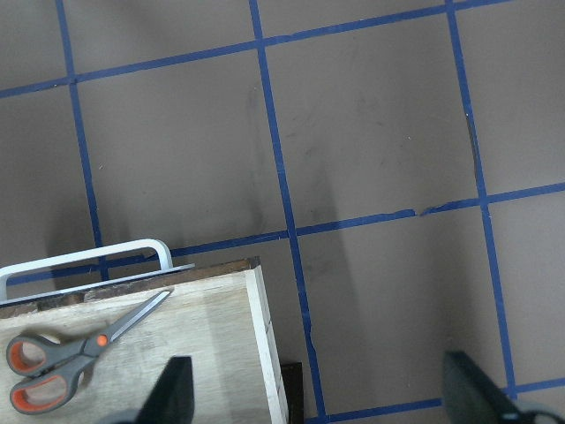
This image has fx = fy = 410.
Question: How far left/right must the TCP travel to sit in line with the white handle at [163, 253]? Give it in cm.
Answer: 12.2 cm left or so.

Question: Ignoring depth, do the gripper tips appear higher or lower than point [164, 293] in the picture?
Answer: In the picture, the gripper tips appear lower than point [164, 293].

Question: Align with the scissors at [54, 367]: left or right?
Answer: Left, judging by the image.

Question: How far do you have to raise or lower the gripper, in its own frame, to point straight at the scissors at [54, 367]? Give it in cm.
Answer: Move 9.7 cm down.

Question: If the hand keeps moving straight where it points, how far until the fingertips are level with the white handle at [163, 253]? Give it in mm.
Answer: The white handle at [163, 253] is 211 mm ahead.

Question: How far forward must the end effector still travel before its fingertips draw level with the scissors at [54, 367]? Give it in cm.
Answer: Approx. 19.3 cm.

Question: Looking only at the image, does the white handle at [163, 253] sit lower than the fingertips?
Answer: No.

